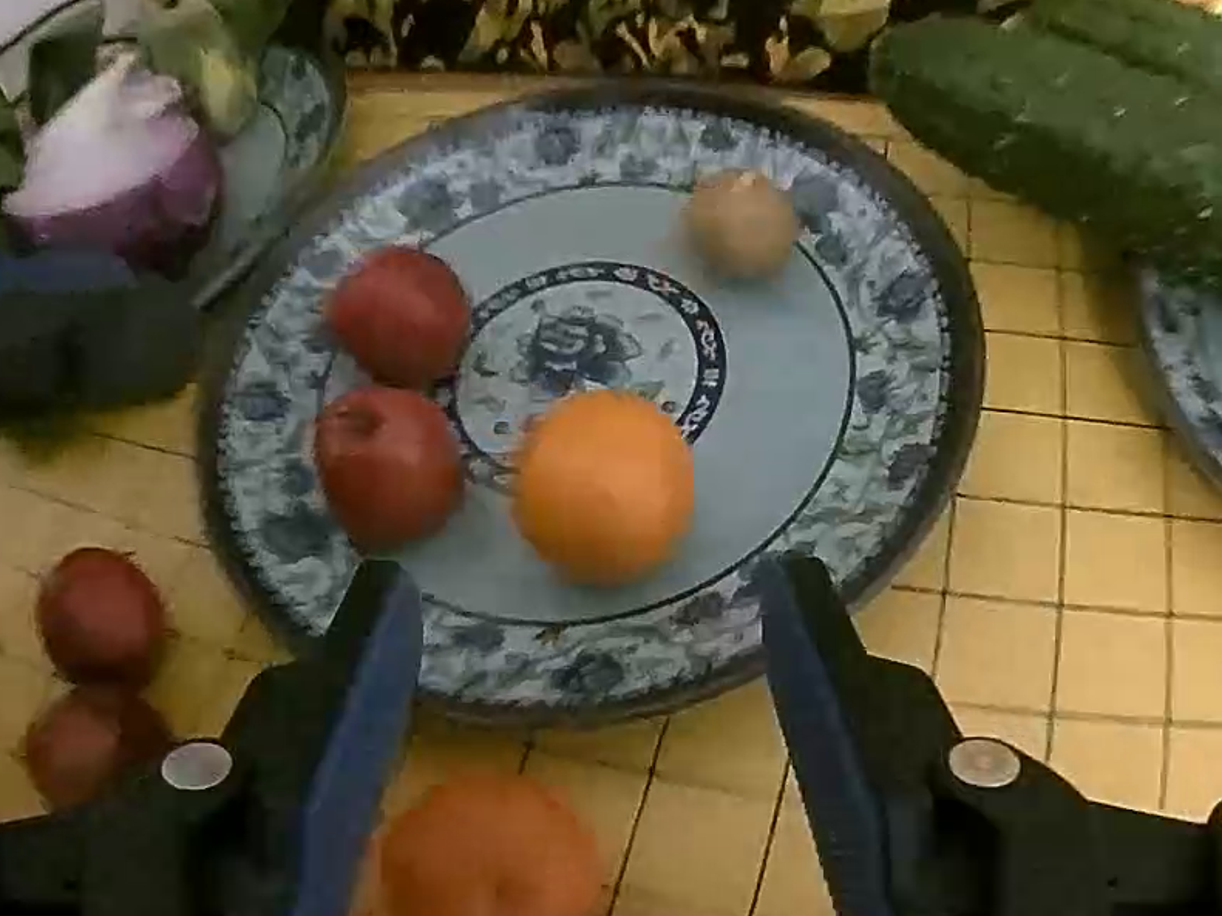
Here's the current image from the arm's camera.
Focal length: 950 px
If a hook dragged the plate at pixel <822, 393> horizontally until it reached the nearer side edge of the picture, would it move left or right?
right
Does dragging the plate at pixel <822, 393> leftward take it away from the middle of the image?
no
